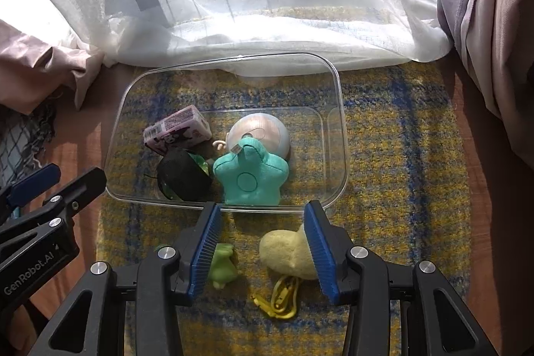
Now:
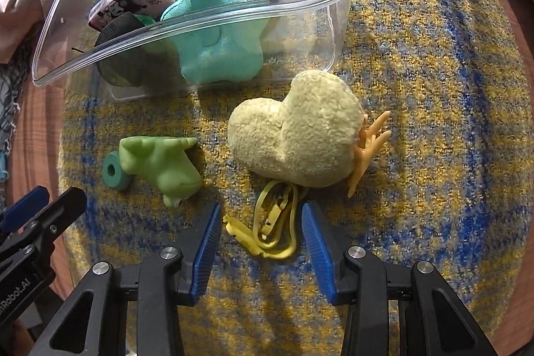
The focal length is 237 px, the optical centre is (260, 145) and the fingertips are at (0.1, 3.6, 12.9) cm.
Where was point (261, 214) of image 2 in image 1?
[276, 293]
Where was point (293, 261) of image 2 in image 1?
[294, 320]
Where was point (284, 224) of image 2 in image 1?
[289, 299]
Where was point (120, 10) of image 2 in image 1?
[172, 140]
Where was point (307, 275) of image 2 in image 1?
[302, 328]
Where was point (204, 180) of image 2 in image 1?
[237, 271]
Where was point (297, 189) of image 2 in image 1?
[298, 278]
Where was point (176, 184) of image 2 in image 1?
[224, 275]
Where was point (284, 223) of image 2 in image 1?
[289, 298]
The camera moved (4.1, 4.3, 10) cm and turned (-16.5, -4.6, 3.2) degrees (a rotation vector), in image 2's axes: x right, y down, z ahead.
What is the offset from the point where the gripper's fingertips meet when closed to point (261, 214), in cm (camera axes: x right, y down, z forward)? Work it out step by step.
Match in image 1: (276, 293)
Lens distortion: too large to triangulate
Estimated depth ≈ 14.7 cm
Right of the camera = (x - centre x) × depth / focal length = (261 - 260) × 14.7 / 237 = 0.1 cm
Down from the camera = (y - centre y) × depth / focal length = (214 - 145) × 14.7 / 237 = 4.3 cm
From the fingertips = (right, down, depth) - fingertips = (0.1, 4.3, 14.7) - (0.1, 3.6, 12.9) = (0.0, 0.7, 1.8) cm
Would closing now pinch that exact spot? no
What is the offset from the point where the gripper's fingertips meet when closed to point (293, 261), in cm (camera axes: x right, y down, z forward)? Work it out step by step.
Match in image 1: (294, 320)
Lens distortion: too large to triangulate
Estimated depth ≈ 15.2 cm
Right of the camera ≈ 2.4 cm
Down from the camera ≈ 8.2 cm
From the fingertips = (right, down, depth) - fingertips = (2.4, 8.2, 15.2) - (0.1, 3.6, 12.9) = (2.3, 4.6, 2.3) cm
Would closing now pinch that exact spot? no
